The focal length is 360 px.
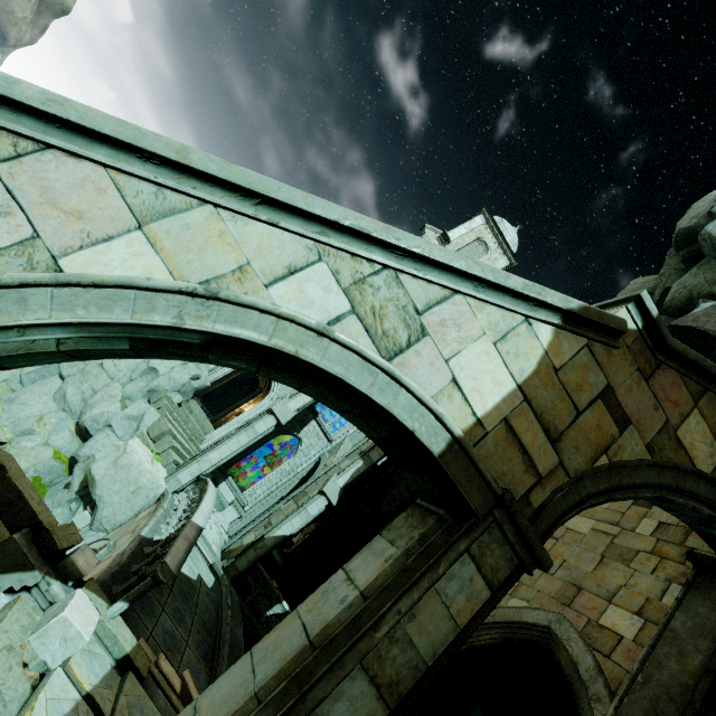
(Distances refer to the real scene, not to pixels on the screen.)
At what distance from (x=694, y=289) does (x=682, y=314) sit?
67 cm

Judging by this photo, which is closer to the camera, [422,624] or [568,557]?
[422,624]

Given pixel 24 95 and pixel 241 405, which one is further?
pixel 241 405

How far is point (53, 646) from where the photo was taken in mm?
4574

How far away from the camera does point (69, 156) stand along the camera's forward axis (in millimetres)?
2367

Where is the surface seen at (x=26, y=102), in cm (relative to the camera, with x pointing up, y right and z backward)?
(159, -206, -223)

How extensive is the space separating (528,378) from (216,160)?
322cm

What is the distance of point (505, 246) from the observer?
30.8 m

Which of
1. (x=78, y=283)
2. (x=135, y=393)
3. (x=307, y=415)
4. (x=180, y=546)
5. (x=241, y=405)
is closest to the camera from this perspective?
(x=78, y=283)

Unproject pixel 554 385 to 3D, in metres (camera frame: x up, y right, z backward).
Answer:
(-0.27, 1.93, -3.52)

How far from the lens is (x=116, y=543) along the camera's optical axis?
9.88 meters

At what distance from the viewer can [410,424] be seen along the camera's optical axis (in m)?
2.91

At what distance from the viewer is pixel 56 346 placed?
2.27 metres

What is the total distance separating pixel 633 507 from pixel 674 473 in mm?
4100

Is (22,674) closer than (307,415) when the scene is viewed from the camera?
Yes

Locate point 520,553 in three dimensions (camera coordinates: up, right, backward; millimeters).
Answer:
(-1646, 1372, -3018)

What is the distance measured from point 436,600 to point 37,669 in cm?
522

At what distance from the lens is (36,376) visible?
64.4ft

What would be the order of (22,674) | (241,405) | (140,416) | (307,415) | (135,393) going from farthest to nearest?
(241,405)
(307,415)
(135,393)
(140,416)
(22,674)

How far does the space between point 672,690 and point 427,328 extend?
4.57 meters

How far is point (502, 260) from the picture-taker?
30.7 metres

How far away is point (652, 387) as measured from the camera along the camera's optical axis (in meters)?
4.02

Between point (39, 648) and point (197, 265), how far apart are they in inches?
219
